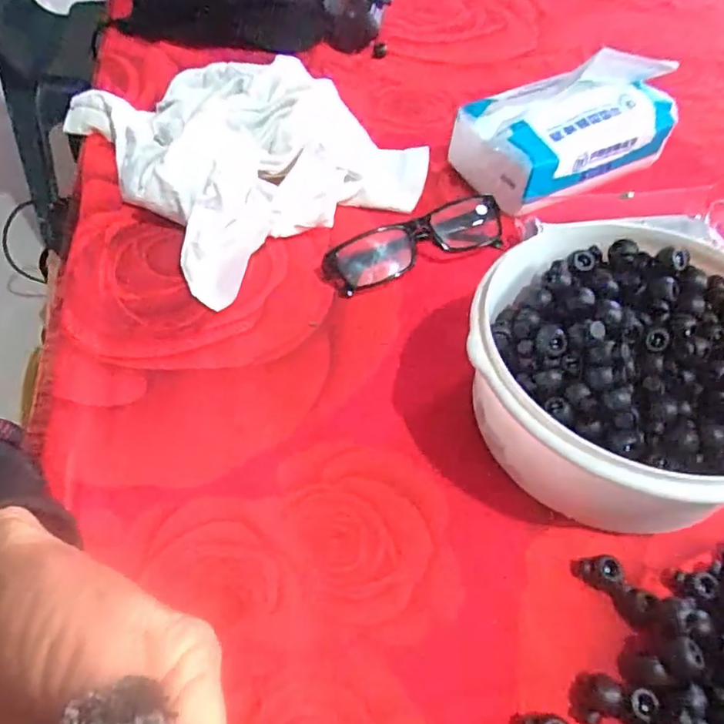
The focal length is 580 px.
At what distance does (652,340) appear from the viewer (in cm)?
30.4

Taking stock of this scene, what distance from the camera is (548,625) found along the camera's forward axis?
26.5cm

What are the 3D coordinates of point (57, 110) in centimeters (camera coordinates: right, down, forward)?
(-49.1, -40.5, 93.3)

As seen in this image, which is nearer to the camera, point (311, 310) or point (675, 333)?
point (675, 333)

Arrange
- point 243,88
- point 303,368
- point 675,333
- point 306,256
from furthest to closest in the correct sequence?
point 243,88 → point 306,256 → point 303,368 → point 675,333

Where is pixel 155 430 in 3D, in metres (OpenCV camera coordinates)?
(-0.114, 0.038, 0.321)

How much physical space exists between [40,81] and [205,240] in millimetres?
742

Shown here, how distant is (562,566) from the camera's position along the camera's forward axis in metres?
0.281

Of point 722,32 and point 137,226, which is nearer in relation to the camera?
point 137,226

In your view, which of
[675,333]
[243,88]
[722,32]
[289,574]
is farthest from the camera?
[722,32]

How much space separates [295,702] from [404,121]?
46.3 centimetres

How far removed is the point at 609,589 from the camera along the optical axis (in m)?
0.271

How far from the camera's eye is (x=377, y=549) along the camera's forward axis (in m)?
0.286

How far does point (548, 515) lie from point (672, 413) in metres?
0.080

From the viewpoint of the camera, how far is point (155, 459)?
1.012ft

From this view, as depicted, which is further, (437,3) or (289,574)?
(437,3)

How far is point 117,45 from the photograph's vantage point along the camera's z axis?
579mm

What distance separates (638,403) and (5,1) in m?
1.021

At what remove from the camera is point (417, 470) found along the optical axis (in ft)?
1.025

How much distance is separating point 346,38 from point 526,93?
26.1 cm

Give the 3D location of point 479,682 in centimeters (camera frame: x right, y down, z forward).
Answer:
(5.1, 13.9, 25.1)

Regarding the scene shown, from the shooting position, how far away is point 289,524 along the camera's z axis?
0.291 metres

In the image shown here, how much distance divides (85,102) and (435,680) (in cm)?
50.3
